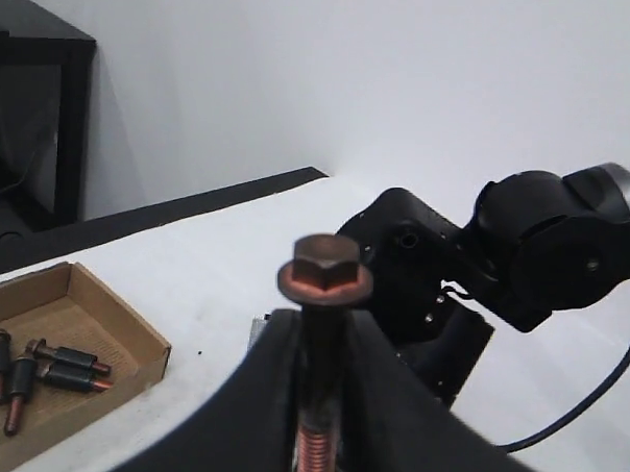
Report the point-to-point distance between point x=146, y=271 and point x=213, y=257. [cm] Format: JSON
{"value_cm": 8.9}

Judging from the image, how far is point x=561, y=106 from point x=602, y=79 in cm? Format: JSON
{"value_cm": 5.7}

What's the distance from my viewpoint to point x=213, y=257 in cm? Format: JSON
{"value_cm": 67.5}

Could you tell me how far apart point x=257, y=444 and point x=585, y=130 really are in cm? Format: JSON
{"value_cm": 72.0}

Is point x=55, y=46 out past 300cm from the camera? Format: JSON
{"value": false}

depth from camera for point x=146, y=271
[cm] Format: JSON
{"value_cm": 61.9}

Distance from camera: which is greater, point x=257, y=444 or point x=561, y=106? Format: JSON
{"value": "point x=561, y=106"}

